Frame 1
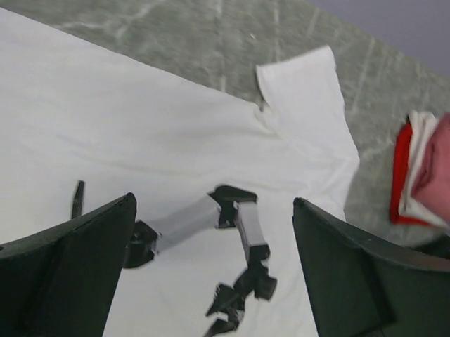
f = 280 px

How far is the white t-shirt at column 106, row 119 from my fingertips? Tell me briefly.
approx 22.1 cm
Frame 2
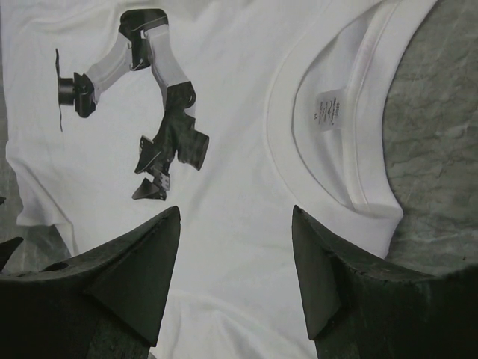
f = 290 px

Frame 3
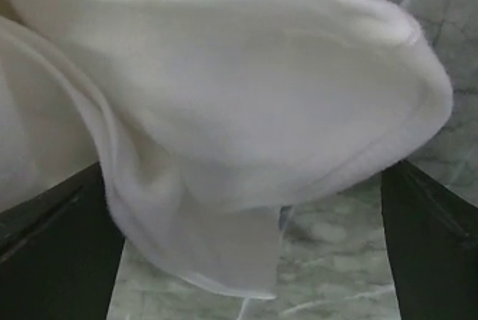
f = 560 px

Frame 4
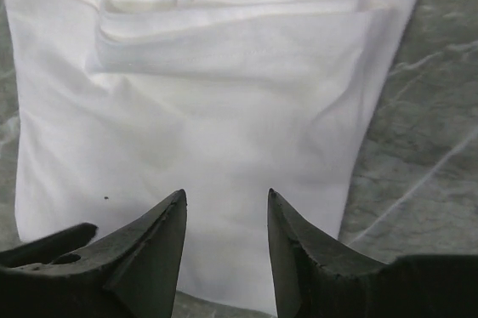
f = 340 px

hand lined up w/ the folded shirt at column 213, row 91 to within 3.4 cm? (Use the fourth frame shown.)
Yes.
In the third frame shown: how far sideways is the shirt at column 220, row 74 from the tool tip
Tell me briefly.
Around 0.6 cm left.
